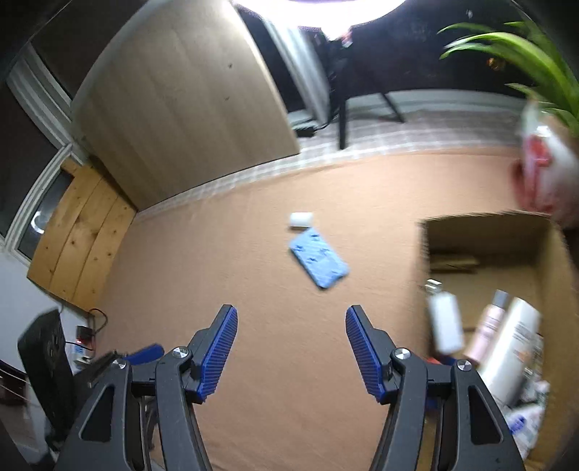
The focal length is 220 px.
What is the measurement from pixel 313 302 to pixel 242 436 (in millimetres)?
182

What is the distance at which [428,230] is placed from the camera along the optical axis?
17.3 cm

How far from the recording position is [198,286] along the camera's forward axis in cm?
32.4

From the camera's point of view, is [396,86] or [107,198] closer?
[396,86]

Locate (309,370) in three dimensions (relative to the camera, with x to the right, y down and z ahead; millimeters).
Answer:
(19, 122, 204)

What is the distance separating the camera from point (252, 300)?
273mm

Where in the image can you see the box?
[485,232]

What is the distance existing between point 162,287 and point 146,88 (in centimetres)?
41.3

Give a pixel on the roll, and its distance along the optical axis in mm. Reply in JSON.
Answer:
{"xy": [300, 220], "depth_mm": 293}

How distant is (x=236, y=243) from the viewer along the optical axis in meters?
0.334

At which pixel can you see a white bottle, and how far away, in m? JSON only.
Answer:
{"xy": [445, 326], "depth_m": 0.138}

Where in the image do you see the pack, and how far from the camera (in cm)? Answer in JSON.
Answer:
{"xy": [318, 261], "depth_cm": 25.6}

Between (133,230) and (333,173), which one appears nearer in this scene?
(333,173)

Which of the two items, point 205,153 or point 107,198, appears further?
point 107,198

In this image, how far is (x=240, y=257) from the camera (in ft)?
1.042

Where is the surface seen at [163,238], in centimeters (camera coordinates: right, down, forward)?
(-28.3, -2.7, 44.2)

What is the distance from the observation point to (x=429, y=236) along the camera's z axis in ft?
0.590

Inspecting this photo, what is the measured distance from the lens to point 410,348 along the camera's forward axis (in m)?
0.175

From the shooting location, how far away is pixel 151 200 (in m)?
0.560

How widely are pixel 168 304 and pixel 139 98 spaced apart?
0.436m

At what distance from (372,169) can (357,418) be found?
32.0 centimetres
